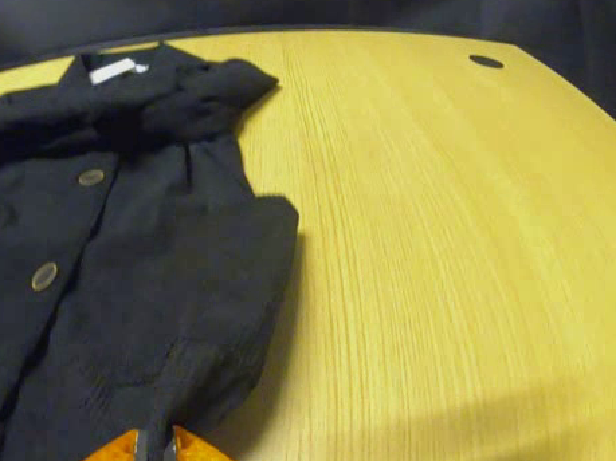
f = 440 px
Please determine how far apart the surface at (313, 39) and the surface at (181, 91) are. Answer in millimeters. 449 mm
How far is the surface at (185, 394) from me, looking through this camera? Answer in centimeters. 15.0 cm
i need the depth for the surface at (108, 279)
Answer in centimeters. 24.6 cm
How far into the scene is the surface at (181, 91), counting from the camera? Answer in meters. 0.376 m
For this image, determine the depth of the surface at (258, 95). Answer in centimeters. 47.5 cm
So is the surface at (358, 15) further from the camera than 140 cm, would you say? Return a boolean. false
